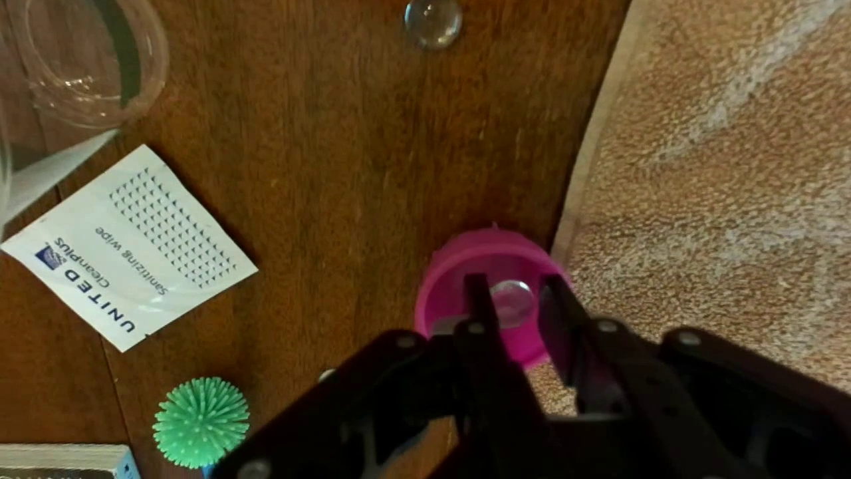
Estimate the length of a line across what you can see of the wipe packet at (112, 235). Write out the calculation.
Actual span ≈ 6.5 cm
Edge pixels: (80, 189), (173, 320)
Span in pixels = sqrt((173 - 80)^2 + (320 - 189)^2) = 161 px
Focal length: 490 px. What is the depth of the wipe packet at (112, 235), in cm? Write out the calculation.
Depth = focal length * actual span / span in pixels = 490 * 6.5 / 161 = 19.8 cm
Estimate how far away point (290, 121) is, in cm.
18.1
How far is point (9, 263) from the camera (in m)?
0.21
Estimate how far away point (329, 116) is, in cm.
18.1
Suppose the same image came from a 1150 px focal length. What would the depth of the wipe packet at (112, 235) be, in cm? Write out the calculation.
Depth = focal length * actual span / span in pixels = 1150 * 6.5 / 161 = 46.4 cm
